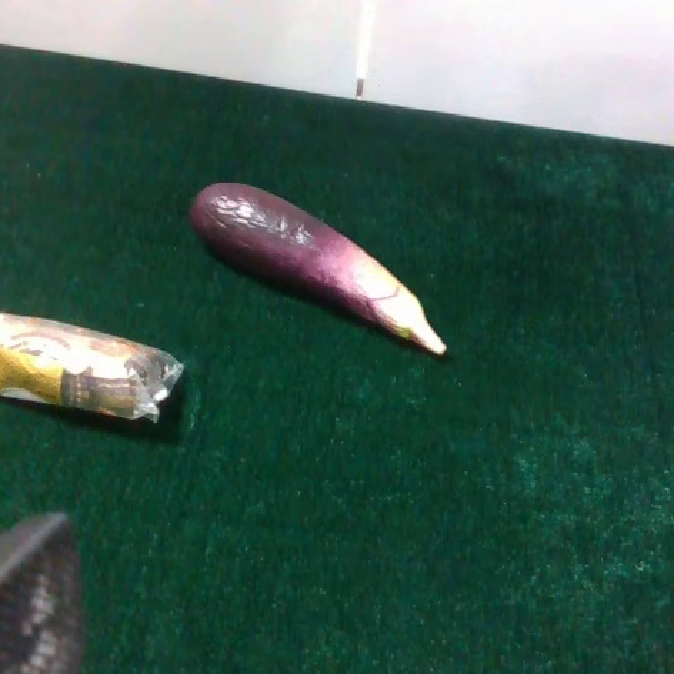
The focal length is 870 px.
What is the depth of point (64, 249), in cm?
52.3
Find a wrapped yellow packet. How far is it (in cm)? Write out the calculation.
Location: (49, 364)
Edges: (44, 403), (60, 321)
Apparent size = √((60 - 44)² + (403 - 321)²) = 84 px
Physical size ≈ 4.3 cm
Depth = focal length · physical size / apparent size = 870 · 4.3 / 84 = 44.5 cm
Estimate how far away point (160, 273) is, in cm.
51.9
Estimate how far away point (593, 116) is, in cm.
67.8
